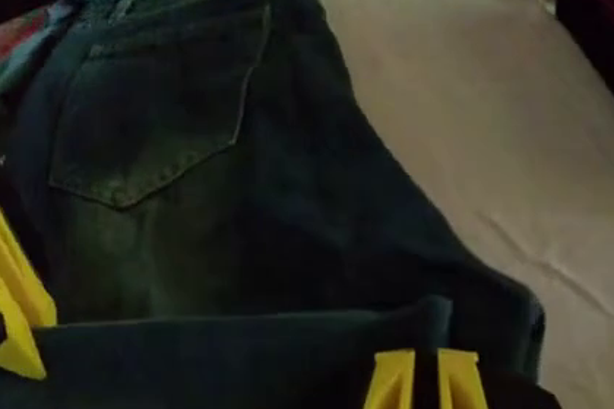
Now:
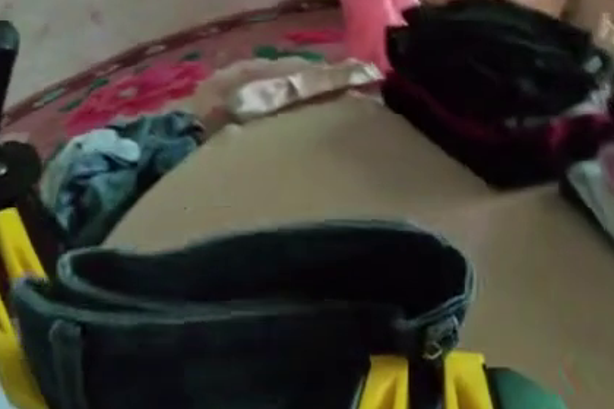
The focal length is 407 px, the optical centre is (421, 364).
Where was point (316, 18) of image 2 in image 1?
out of view
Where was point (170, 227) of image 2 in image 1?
hidden
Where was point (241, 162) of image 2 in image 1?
hidden
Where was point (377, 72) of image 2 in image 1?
out of view
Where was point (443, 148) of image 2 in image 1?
out of view
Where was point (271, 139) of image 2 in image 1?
out of view
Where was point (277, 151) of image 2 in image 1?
[378, 16]
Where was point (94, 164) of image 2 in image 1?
out of view
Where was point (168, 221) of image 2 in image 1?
hidden
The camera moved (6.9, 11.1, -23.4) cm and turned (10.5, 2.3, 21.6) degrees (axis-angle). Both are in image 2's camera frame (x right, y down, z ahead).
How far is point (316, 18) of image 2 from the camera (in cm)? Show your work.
In image 1: out of view, so can't triangulate
Estimated depth ≈ 163.3 cm
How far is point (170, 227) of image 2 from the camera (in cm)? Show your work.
In image 1: hidden, so can't triangulate
Estimated depth ≈ 54.8 cm
